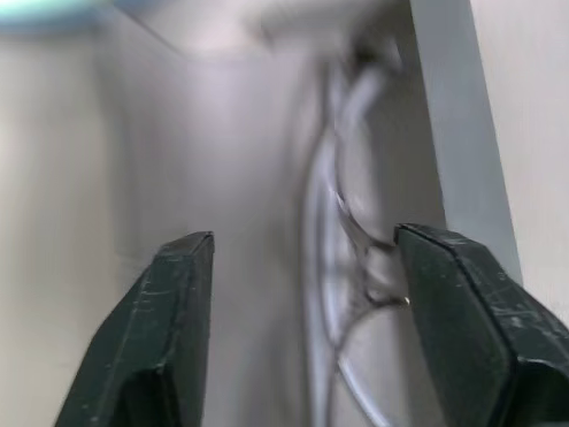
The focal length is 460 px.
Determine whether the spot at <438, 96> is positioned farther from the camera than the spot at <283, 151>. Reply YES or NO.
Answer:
NO
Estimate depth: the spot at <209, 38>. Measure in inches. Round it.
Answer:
5
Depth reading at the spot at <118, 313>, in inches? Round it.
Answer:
3
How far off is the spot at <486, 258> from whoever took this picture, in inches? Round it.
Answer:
3
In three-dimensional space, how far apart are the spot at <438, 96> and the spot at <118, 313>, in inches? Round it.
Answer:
3
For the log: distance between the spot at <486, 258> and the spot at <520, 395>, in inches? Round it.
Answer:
1
